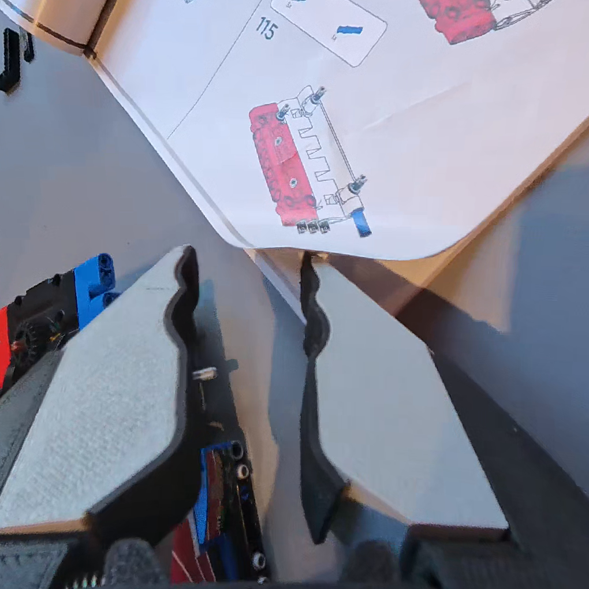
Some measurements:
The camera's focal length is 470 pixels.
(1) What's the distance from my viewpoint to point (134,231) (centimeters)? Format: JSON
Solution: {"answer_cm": 23.5}
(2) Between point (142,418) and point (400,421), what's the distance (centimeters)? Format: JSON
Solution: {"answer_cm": 4.4}
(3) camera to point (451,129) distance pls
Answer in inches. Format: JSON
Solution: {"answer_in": 6.0}
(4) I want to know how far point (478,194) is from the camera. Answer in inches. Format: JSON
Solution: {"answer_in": 5.8}
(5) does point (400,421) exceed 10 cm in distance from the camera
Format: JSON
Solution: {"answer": false}
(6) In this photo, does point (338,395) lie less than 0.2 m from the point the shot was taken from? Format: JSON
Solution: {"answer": true}
